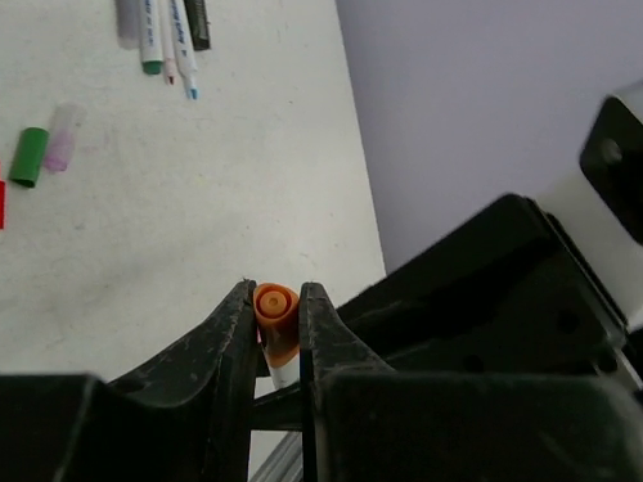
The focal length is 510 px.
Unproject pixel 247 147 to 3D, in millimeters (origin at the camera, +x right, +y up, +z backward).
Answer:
(-67, 84, -450)

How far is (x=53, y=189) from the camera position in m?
0.270

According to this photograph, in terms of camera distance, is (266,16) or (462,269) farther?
(266,16)

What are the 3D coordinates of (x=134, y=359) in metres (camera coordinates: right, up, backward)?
(-0.118, -0.074, -0.312)

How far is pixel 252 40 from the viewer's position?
1.553 feet

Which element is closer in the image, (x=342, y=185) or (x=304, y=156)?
(x=304, y=156)

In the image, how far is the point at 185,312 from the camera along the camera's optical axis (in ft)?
1.174

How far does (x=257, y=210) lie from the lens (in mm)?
454

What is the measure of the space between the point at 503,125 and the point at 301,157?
315 millimetres

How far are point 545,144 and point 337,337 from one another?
2.187 feet

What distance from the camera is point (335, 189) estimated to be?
613 mm

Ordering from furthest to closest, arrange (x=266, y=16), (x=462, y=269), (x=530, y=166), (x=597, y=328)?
1. (x=530, y=166)
2. (x=266, y=16)
3. (x=462, y=269)
4. (x=597, y=328)

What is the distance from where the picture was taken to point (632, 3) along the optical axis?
603 mm

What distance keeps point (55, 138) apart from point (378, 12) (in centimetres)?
56.8

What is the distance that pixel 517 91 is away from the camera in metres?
0.675

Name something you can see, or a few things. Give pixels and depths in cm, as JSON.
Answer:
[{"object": "black marker", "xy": [192, 0], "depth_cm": 37.5}]

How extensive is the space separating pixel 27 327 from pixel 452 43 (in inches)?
24.84

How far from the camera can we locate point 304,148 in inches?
21.64
